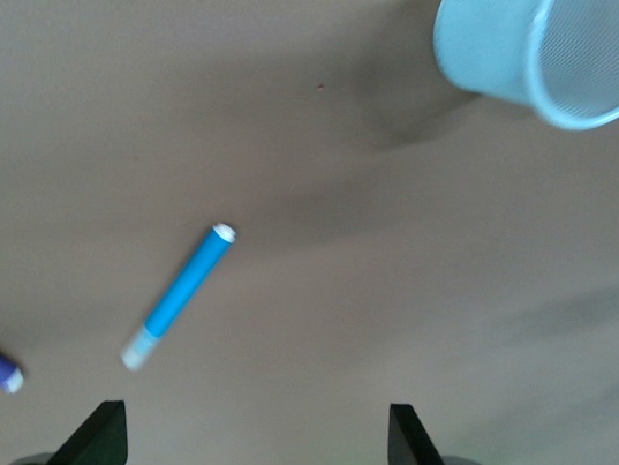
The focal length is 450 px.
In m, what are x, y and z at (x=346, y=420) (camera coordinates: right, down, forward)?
(0.036, 0.185, 0.433)

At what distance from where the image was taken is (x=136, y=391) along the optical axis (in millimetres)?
352

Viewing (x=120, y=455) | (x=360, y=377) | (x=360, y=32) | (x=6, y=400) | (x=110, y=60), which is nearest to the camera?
(x=120, y=455)

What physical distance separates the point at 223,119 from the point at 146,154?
5.2cm

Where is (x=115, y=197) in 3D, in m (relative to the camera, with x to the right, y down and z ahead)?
(-0.125, -0.022, 0.284)

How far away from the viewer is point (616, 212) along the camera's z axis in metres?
0.409

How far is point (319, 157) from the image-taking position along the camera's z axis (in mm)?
310

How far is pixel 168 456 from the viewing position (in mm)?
392

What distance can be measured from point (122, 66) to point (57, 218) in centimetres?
10.5

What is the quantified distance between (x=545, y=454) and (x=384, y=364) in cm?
31.7

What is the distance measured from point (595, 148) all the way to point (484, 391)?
0.858 ft

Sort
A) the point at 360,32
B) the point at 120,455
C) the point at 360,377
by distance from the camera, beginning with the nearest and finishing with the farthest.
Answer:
1. the point at 120,455
2. the point at 360,32
3. the point at 360,377

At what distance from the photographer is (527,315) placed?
43.7 centimetres

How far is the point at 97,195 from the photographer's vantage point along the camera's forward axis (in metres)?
0.280

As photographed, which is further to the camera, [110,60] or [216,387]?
[216,387]

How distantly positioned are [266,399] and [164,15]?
1.018 ft

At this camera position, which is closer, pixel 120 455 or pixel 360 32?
pixel 120 455

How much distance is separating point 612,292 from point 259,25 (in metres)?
0.427

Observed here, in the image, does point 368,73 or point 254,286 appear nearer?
point 368,73

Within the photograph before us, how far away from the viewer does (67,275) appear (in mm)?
296

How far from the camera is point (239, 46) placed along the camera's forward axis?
10.49 inches

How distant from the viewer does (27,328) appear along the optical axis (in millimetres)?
304

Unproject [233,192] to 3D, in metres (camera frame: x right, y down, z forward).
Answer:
(-0.052, -0.027, 0.304)
